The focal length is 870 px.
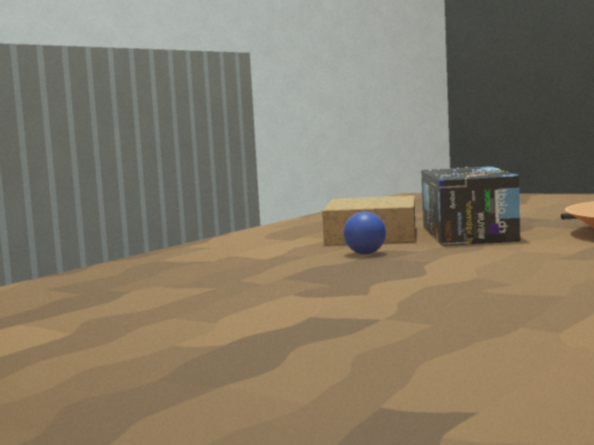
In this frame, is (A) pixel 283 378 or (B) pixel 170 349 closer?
(A) pixel 283 378

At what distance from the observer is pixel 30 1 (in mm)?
3127

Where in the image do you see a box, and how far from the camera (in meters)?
[471, 205], 0.835 meters

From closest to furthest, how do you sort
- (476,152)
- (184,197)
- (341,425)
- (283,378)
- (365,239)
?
1. (341,425)
2. (283,378)
3. (365,239)
4. (184,197)
5. (476,152)

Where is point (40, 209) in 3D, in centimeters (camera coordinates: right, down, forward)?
(-33.8, -1.6, 114.8)

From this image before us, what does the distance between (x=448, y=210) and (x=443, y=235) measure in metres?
0.025

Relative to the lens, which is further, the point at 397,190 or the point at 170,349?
the point at 397,190

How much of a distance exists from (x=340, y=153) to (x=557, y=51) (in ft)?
8.192

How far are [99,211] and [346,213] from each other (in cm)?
48.7

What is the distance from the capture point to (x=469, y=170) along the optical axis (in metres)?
0.925

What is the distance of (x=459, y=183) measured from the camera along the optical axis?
0.832m

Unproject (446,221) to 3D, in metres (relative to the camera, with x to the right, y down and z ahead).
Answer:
(0.144, -0.001, 0.837)

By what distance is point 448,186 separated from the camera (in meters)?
0.833

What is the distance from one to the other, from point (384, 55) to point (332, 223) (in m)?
3.217

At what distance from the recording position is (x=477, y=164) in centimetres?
151.1

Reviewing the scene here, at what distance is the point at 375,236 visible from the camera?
0.797 meters

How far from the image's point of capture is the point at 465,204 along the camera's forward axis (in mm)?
834

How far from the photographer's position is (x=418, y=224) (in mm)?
996
